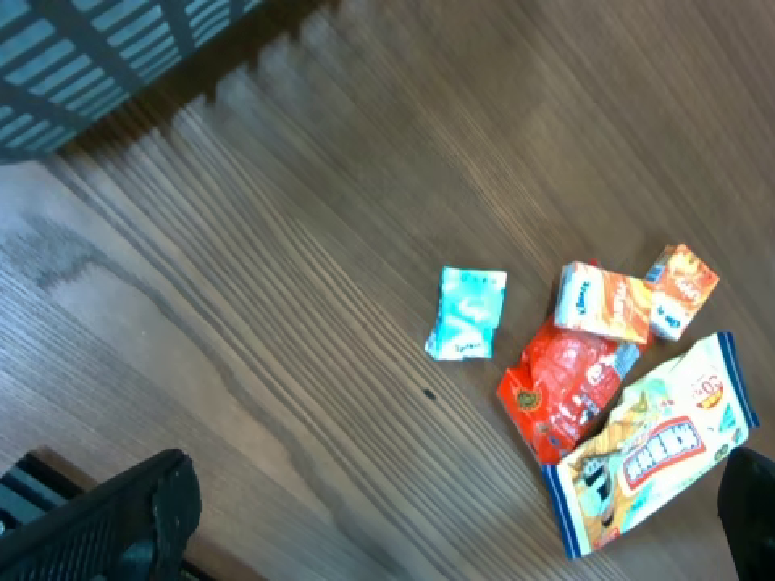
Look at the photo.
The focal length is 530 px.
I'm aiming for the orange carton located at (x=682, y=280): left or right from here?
Confirmed: right.
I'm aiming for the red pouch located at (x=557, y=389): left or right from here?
Confirmed: right.
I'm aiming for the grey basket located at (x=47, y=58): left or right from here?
Confirmed: left.
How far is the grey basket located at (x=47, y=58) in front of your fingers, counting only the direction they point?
Roughly 15.2 cm ahead of the tips.
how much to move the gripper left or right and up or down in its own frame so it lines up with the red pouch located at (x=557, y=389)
It's 8.1 cm right and 18.9 cm down in the gripper's frame.
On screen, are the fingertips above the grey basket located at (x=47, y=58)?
No.
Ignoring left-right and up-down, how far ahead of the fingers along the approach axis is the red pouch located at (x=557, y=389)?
The red pouch located at (x=557, y=389): 28.0 cm.
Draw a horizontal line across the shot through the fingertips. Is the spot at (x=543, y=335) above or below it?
The spot at (x=543, y=335) appears above the fingertips in the shot.
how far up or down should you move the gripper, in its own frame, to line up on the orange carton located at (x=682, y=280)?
Go 12.4 cm down.
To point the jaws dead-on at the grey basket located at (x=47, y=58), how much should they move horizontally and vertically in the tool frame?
Go 16.1 cm left and 6.5 cm up.
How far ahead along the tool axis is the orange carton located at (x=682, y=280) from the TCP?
Close to 35.5 cm.
